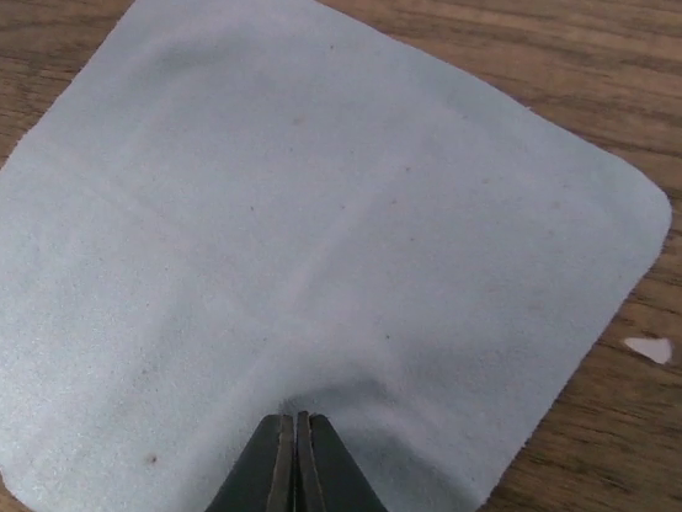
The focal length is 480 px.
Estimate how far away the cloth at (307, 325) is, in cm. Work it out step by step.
Physical size ≈ 13.8 cm
Edge pixels: (30, 131), (506, 465)
Apparent size = √((506 - 30)² + (465 - 131)²) = 581 px
Distance = focal length · physical size / apparent size = 480 · 13.8 / 581 = 11.4 cm
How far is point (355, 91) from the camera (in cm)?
11.6
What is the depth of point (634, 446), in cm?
9.0
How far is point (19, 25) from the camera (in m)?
0.136
